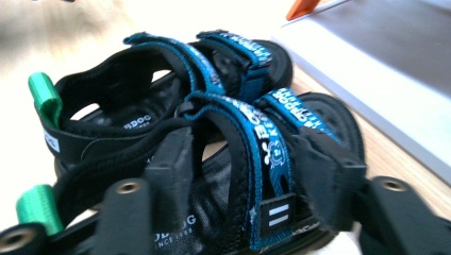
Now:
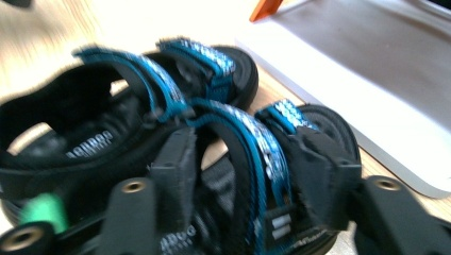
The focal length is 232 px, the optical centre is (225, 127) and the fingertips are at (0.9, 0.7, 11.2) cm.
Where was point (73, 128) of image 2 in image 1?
[118, 110]
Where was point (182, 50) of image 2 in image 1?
[221, 41]
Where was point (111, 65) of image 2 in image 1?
[156, 48]
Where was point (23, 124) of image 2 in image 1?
[81, 102]
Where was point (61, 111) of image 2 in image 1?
[109, 93]
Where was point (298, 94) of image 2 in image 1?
[333, 90]
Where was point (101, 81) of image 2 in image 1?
[145, 66]
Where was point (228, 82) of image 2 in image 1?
[263, 73]
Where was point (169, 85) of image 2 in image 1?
[209, 71]
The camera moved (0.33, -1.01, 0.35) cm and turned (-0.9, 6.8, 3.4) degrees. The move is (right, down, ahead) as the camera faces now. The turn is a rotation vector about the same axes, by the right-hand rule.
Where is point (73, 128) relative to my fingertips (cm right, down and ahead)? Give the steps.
Same point in image 1: (118, 110)
Lens distortion: small
Corrected for the turn = (118, 110) rotated by (0.9, -6.8, -3.4) degrees = (81, 113)
Disparity in y = 113 − 128 = -15 px
Pixels from centre = 113 − 127 = -14 px
Depth = (focal length × move down − pixels from centre × move ahead) / disparity = (232 × (-1.01) − (-14) × 0.35) / (-15) = (-234.32 − (-4.9)) / (-15) = -229.42 / (-15) = 15.3 cm
Right of the camera = (x − centre x) × depth / focal length = (73 − 225) × 15.3 / 232 = -10.0 cm
Down from the camera = (y − centre y) × depth / focal length = (128 − 127) × 15.3 / 232 = 0.1 cm
Offset = (right, down, depth) − fingertips = (-10.0, 0.1, 15.3) − (0.9, 0.7, 11.2) = (-10.9, -0.6, 4.1) cm
Between the fingers? no
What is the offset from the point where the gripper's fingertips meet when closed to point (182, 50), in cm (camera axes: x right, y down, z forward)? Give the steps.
Same point in image 1: (221, 41)
Lens distortion: small
Corrected for the turn = (221, 41) rotated by (0.9, -6.8, -3.4) degrees = (188, 37)
Disparity in y = 37 − 50 = -13 px
Pixels from centre = 37 − 127 = -90 px
Depth = (focal length × move down − pixels from centre × move ahead) / disparity = (232 × (-1.01) − (-90) × 0.35) / (-13) = (-234.32 − (-31.5)) / (-13) = -202.82 / (-13) = 15.6 cm
Right of the camera = (x − centre x) × depth / focal length = (182 − 225) × 15.6 / 232 = -2.9 cm
Down from the camera = (y − centre y) × depth / focal length = (50 − 127) × 15.6 / 232 = -5.2 cm
Offset = (right, down, depth) − fingertips = (-2.9, -5.2, 15.6) − (0.9, 0.7, 11.2) = (-3.8, -5.9, 4.4) cm
Between the fingers? no
